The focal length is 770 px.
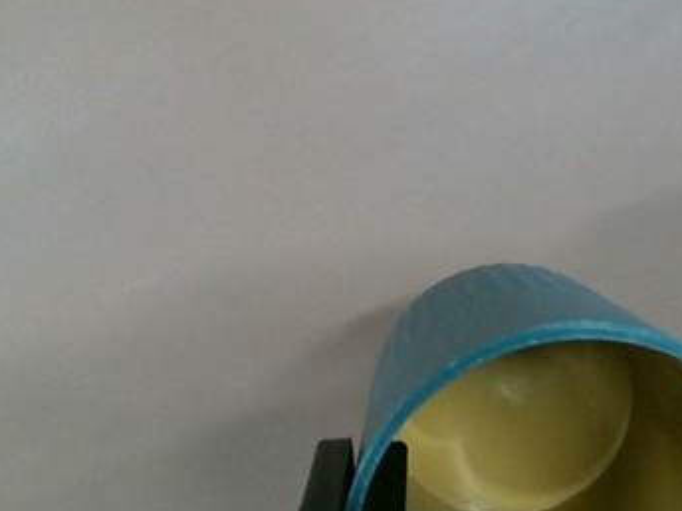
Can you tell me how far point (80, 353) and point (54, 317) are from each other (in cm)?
1.8

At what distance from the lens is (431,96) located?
29.1 cm

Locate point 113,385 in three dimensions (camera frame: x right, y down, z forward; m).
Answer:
(-0.092, 0.053, 0.327)

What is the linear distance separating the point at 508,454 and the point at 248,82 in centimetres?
17.3

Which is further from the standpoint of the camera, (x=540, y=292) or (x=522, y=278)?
(x=522, y=278)

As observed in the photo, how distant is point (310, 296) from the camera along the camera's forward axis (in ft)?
1.02

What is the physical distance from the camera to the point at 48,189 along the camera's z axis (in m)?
0.32

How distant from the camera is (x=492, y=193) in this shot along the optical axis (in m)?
0.29

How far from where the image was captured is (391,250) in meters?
0.30

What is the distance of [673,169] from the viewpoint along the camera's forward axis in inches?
11.21

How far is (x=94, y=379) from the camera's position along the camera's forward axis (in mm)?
327

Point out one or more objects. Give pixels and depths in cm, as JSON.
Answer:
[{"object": "cup", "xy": [595, 488], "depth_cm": 19.8}]

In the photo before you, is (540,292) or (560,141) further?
(560,141)

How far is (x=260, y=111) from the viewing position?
30.0cm

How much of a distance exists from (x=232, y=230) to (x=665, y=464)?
18.7cm

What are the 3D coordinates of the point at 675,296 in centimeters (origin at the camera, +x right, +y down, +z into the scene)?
(13.2, 1.6, 29.3)

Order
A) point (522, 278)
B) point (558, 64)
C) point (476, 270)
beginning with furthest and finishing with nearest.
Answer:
1. point (558, 64)
2. point (476, 270)
3. point (522, 278)

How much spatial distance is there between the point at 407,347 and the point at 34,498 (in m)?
0.24
